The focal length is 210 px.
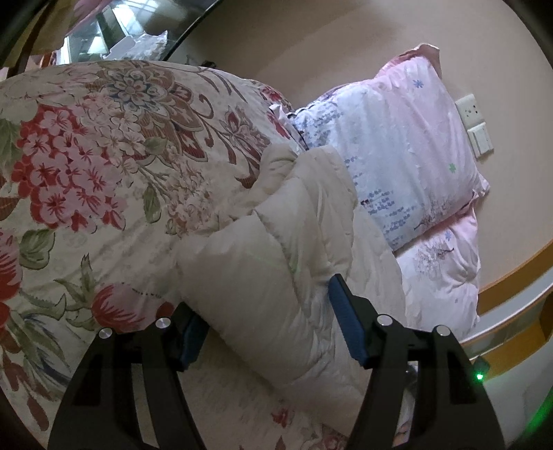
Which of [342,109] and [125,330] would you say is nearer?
[125,330]

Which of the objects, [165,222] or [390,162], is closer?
[165,222]

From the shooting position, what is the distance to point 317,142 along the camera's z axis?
0.393 meters

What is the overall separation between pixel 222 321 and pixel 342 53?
24.71 inches

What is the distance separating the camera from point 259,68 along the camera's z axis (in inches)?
19.46

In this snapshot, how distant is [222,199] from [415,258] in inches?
19.09

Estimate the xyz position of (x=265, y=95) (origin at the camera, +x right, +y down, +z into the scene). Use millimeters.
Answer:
(-19, -265, 378)

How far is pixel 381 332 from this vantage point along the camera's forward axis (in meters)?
0.067

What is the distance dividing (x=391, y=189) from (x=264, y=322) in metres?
0.404

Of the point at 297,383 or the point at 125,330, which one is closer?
the point at 125,330

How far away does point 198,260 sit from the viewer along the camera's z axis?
0.079m

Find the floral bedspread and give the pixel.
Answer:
(86, 166)

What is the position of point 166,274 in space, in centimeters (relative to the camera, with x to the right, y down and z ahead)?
(-5.7, 2.6, 9.9)

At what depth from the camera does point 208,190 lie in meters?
0.154

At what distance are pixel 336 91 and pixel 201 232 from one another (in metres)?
0.404

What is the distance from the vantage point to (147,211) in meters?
0.103

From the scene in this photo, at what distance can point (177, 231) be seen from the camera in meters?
0.117

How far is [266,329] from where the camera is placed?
3.45 inches
